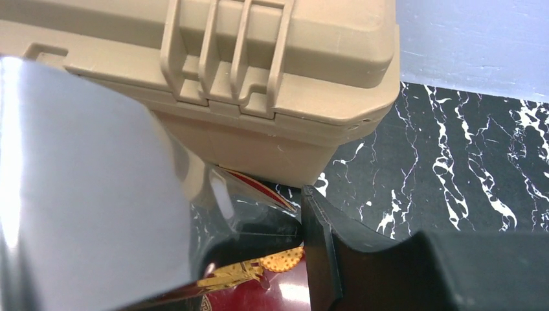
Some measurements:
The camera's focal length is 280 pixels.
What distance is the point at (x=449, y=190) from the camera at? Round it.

0.33 m

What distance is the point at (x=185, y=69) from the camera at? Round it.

0.15 m

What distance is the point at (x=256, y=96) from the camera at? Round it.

0.16 m

